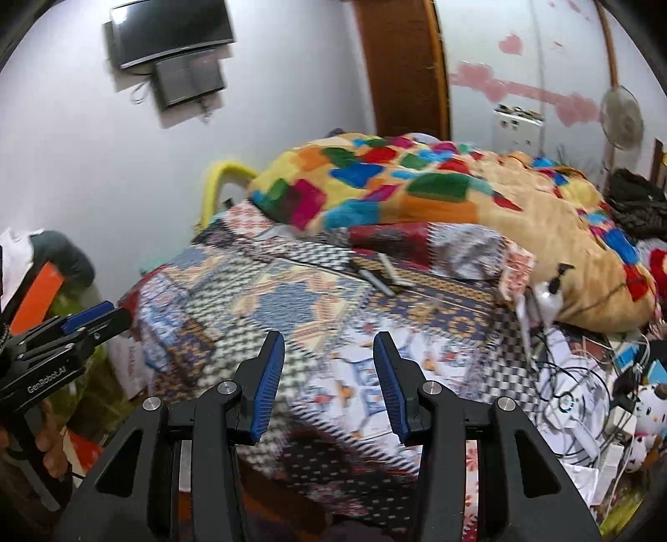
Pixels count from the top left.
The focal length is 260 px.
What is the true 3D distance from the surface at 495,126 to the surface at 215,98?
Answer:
1758 mm
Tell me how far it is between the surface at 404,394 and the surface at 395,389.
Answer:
4 mm
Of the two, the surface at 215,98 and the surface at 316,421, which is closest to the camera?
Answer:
The surface at 316,421
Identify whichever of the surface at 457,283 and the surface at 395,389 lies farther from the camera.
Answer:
The surface at 457,283
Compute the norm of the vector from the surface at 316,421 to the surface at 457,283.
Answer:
338 mm
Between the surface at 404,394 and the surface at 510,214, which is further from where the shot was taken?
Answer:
The surface at 510,214
